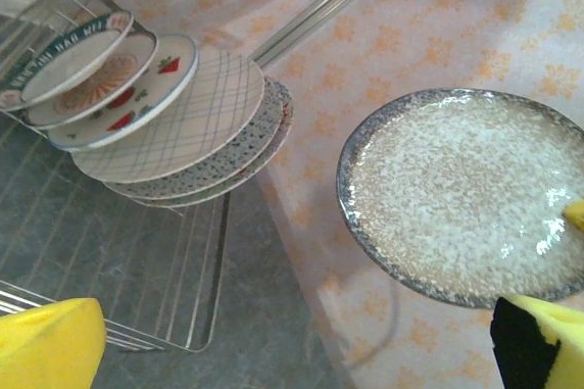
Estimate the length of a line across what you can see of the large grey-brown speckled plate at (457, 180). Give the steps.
Physical span ~ 22.2 cm
Edges: (337, 179), (561, 210)
Span in the image = sqrt((561 - 337)**2 + (210 - 179)**2) = 226 px
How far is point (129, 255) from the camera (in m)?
0.510
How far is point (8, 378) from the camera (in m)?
0.067
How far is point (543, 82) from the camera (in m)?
0.600
